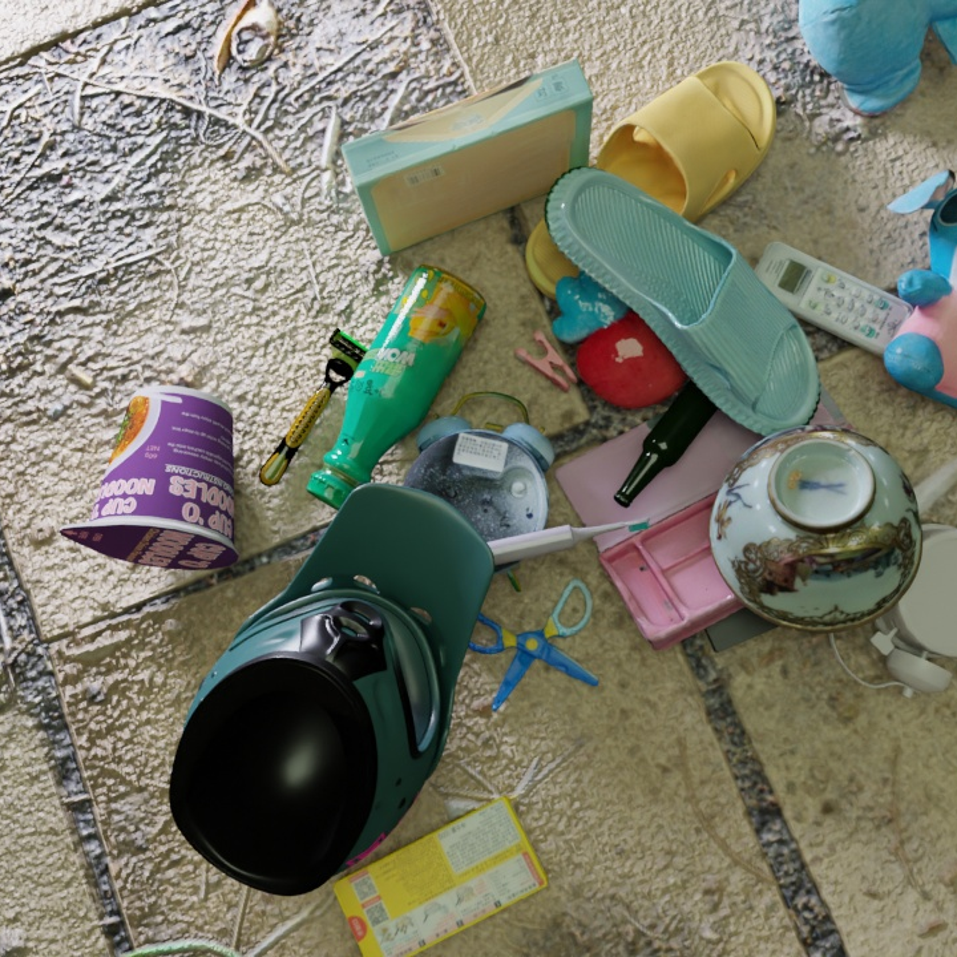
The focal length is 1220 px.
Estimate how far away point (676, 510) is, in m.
0.96
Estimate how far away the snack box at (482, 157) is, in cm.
98.3
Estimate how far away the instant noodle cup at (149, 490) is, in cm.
97.0
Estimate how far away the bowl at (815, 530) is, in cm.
89.0
